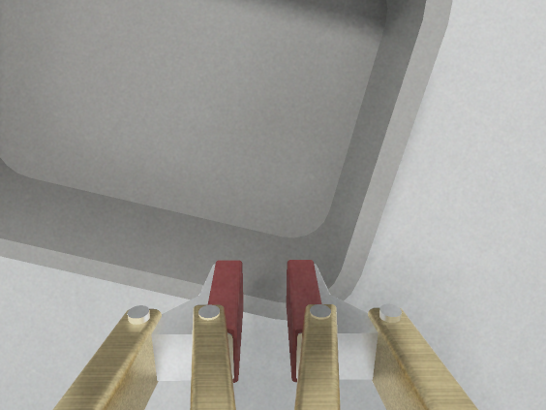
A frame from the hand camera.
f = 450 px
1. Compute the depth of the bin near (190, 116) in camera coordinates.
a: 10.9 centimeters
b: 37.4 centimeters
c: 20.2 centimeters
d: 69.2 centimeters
c
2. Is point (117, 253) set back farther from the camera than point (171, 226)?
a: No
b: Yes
a
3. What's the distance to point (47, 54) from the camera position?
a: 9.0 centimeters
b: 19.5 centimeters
b
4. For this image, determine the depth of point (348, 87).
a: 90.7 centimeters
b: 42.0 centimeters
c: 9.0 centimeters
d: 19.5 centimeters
d
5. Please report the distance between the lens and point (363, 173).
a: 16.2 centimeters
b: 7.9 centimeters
a
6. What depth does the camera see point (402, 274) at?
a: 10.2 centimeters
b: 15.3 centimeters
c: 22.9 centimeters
c
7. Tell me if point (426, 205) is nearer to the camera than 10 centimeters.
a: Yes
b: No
b
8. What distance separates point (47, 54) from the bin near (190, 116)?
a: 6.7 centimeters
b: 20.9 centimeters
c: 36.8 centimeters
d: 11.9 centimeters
a
